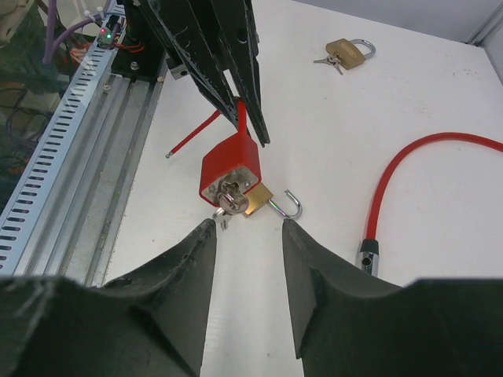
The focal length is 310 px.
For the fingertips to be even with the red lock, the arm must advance 3 cm.
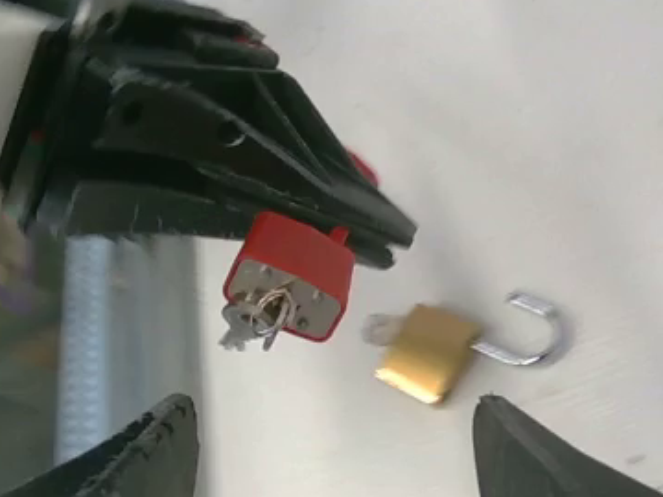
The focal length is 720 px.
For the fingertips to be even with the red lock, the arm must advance 6 cm.
